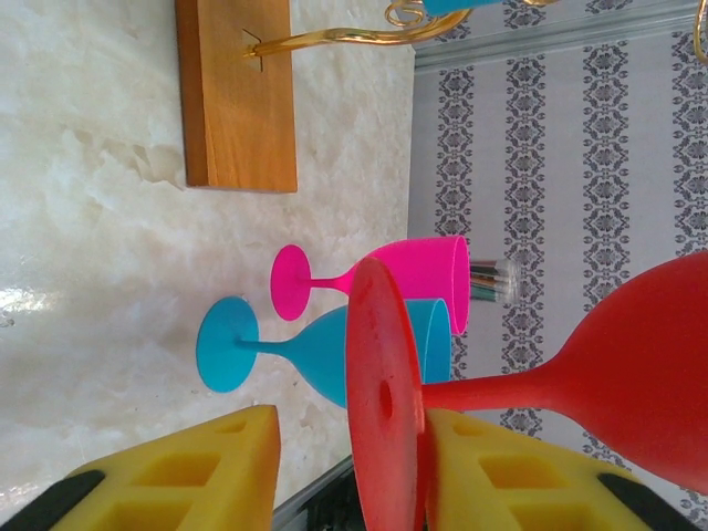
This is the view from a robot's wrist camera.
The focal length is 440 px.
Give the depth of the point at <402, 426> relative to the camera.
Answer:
8.4 cm or so.
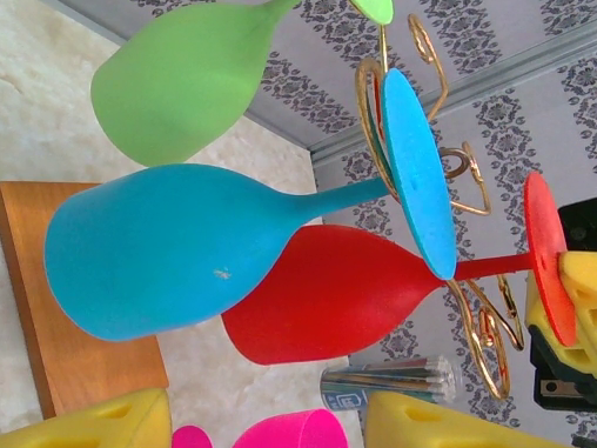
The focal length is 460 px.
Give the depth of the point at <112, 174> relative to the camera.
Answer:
48.8 cm or so.
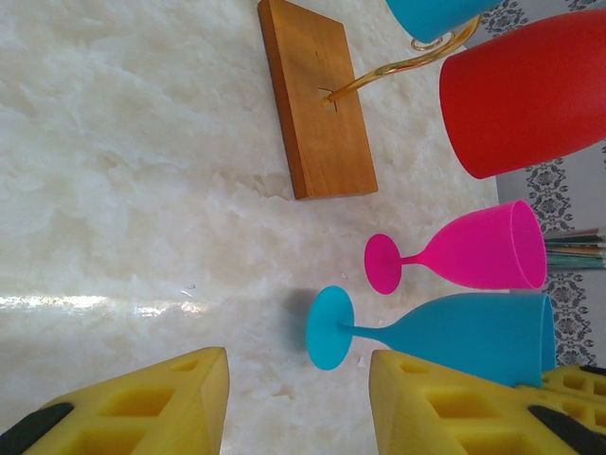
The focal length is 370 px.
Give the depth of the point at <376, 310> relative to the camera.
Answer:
44.0 cm or so.
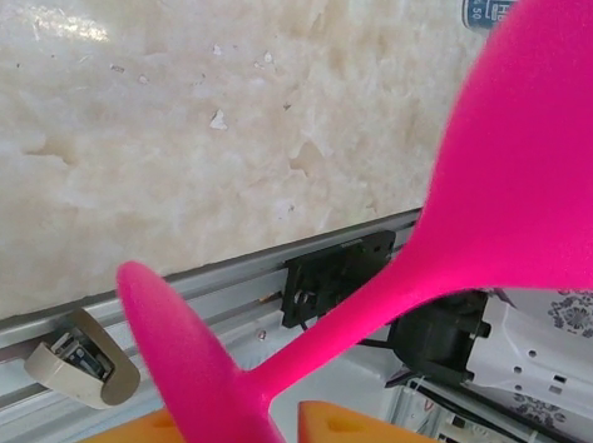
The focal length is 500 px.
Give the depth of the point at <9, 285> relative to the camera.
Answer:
23.1 cm or so.
